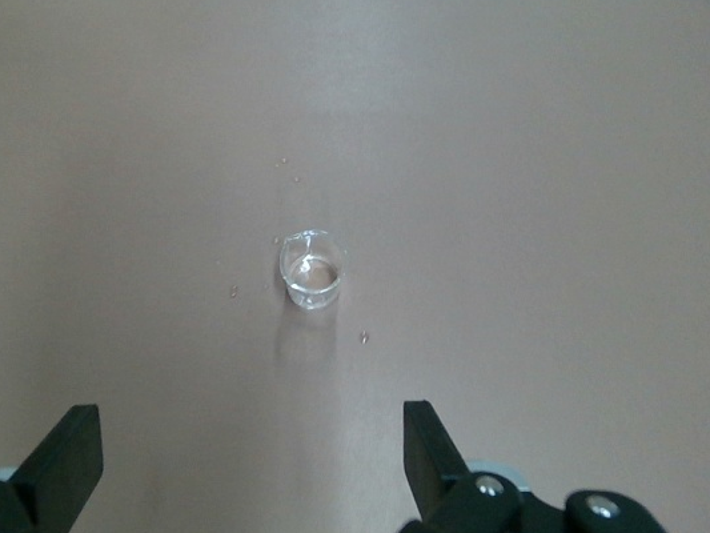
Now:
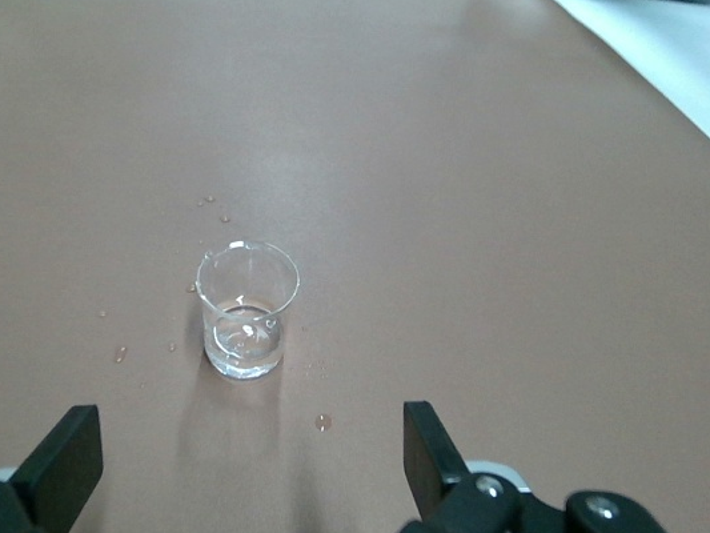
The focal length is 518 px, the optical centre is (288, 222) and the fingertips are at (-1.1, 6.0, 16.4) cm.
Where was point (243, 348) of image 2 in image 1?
[312, 291]
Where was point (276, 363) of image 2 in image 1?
[334, 296]
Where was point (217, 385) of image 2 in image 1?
[297, 312]
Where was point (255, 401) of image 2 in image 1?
[320, 323]
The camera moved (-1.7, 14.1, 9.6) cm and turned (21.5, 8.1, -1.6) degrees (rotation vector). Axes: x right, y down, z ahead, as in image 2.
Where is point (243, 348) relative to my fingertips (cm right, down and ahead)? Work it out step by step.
Match in image 1: (312, 291)
Lens distortion: small
With the camera's turn undone = (312, 291) rotated by (-21.5, -8.1, 1.6) degrees = (231, 511)
Disparity in y = 511 - 348 = 163 px
Pixels from centre = 511 - 222 = 289 px
Depth = (focal length * move down - pixels from centre * move ahead) / disparity = (518 * 14.1 - 289 * 9.6) / 163 = (7303.8 - 2774.4) / 163 = 4529.4 / 163 = 27.8 cm
Right of the camera = (x - centre x) * depth / focal length = (243 - 288) * 27.8 / 518 = -2.4 cm
Down from the camera = (y - centre y) * depth / focal length = (348 - 222) * 27.8 / 518 = 6.8 cm
Offset = (right, down, depth) - fingertips = (-2.4, 6.8, 27.8) - (-1.1, 6.0, 16.4) = (-1.3, 0.8, 11.4) cm
Between the fingers? no
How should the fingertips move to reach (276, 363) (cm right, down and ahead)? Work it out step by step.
Match in image 1: (334, 296)
Lens distortion: small
With the camera's turn undone = (334, 296) rotated by (-21.5, -8.1, 1.6) degrees = (256, 517)
Disparity in y = 517 - 363 = 154 px
Pixels from centre = 517 - 222 = 295 px
Depth = (focal length * move down - pixels from centre * move ahead) / disparity = (518 * 14.1 - 295 * 9.6) / 154 = (7303.8 - 2832) / 154 = 4471.8 / 154 = 29.0 cm
Right of the camera = (x - centre x) * depth / focal length = (276 - 288) * 29.0 / 518 = -0.7 cm
Down from the camera = (y - centre y) * depth / focal length = (363 - 222) * 29.0 / 518 = 7.9 cm
Offset = (right, down, depth) - fingertips = (-0.7, 7.9, 29.0) - (-1.1, 6.0, 16.4) = (0.4, 1.9, 12.6) cm
Between the fingers? no
